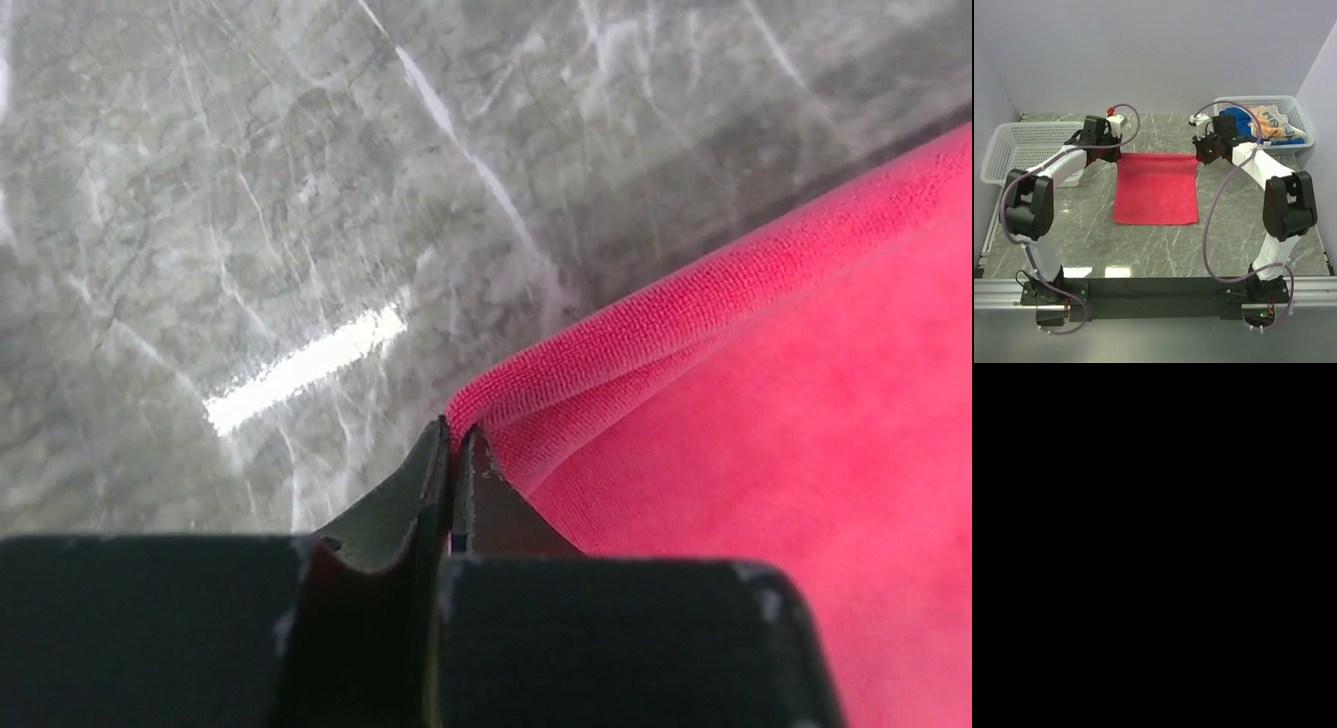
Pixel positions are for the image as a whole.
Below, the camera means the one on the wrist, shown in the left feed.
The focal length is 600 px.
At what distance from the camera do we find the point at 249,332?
0.199 meters

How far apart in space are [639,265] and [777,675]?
0.620 feet

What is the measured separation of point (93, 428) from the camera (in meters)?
0.198

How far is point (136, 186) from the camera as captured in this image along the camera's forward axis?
0.630 ft

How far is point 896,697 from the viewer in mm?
224

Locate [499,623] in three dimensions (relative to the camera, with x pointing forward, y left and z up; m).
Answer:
(0.031, -0.001, -0.013)

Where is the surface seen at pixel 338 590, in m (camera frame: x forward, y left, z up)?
(0.043, 0.010, -0.016)

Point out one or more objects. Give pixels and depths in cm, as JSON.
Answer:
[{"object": "pink-red towel", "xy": [759, 457], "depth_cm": 21.2}, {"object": "counter", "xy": [229, 228], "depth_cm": 19.6}]

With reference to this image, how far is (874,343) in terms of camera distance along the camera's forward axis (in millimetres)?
209

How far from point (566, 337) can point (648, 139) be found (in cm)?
9.2

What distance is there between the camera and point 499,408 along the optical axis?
0.146 metres

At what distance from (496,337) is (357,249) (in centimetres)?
5.5

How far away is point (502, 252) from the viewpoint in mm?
203

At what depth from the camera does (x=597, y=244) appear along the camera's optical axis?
205mm

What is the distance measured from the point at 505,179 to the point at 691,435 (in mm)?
110

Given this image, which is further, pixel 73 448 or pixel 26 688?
pixel 73 448

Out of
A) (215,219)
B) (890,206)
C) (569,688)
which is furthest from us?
(215,219)

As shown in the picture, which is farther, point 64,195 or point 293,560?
point 64,195
